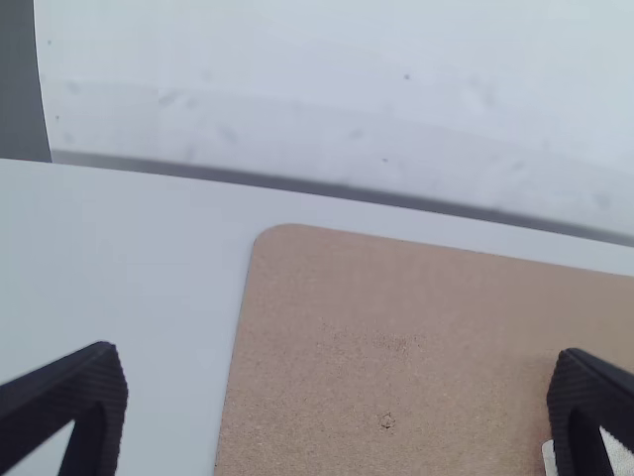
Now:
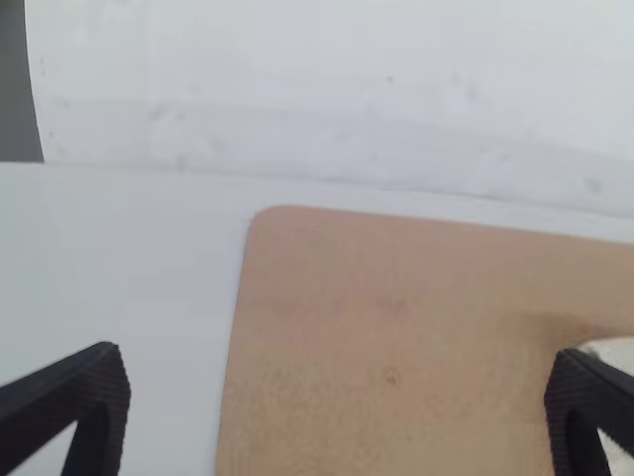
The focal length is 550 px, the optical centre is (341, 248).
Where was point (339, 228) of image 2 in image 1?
[343, 255]
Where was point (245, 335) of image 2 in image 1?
[242, 371]
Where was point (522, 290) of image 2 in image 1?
[523, 332]
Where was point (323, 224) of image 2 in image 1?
[327, 250]
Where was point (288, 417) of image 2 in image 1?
[282, 461]
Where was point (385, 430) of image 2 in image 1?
out of view
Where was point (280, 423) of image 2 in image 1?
[274, 467]
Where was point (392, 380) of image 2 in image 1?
[387, 426]
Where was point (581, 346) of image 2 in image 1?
hidden
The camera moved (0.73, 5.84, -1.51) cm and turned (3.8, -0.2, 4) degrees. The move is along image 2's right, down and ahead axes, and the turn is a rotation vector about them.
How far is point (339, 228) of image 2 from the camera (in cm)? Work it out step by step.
Match in image 1: (343, 255)
Lens distortion: small
With the camera's turn undone = (343, 255) rotated by (-3.8, 0.2, -4) degrees = (347, 291)
Shift in y = 291 - 228 = 63 px
Pixels from centre = 291 - 248 = 43 px
Depth = (focal length · move down - pixels from centre · move ahead) / shift = (550 · 5.84 - 43 · (-1.51)) / 63 = (3212 - (-64.93)) / 63 = 3276.93 / 63 = 52.0 cm
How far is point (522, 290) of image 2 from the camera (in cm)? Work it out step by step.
Match in image 1: (523, 332)
Lens distortion: too large to triangulate
Depth ≈ 49.0 cm
